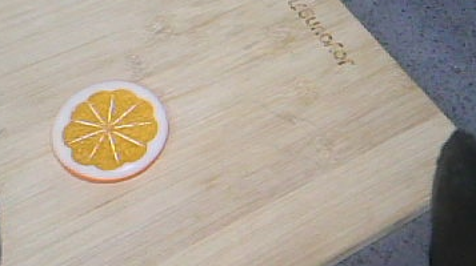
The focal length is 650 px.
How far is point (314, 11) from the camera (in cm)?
38.3
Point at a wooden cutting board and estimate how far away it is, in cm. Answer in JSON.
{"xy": [303, 148], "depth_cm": 32.7}
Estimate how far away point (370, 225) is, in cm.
30.5
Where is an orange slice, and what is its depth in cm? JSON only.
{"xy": [111, 128], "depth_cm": 32.6}
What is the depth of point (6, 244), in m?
0.290
